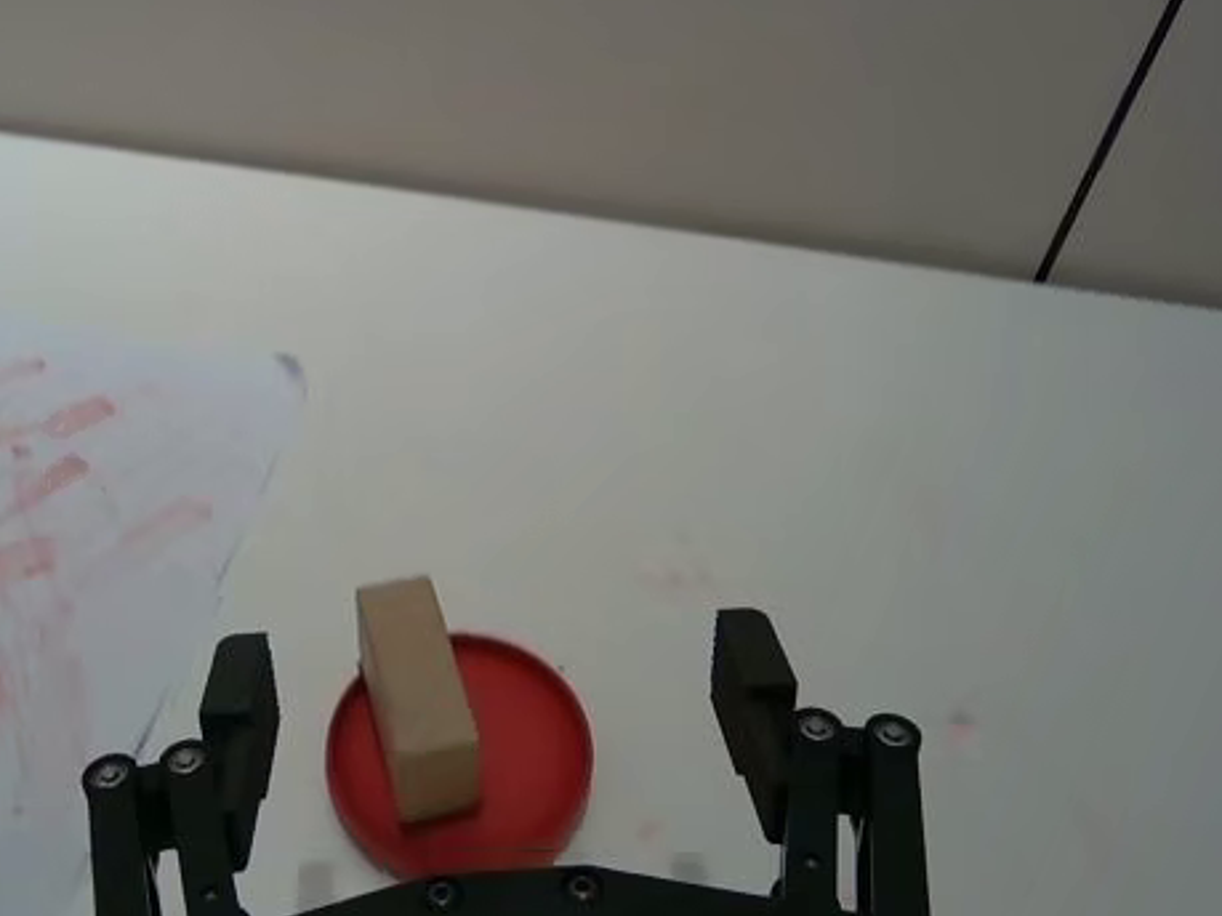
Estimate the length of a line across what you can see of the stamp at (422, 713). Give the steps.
Physical size ≈ 5.4 cm
Endpoints: (388, 582), (449, 817)
Size in pixels = √((449 − 388)² + (817 − 582)²) = 243 px
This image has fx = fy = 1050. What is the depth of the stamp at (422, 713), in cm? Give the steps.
Depth = focal length × physical size ÷ size in pixels = 1050 × 5.4 ÷ 243 = 23.3 cm
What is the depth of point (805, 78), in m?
0.401
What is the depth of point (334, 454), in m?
0.328
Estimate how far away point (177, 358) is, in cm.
35.4
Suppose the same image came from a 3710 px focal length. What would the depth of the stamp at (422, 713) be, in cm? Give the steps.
Depth = focal length × physical size ÷ size in pixels = 3710 × 5.4 ÷ 243 = 82.4 cm
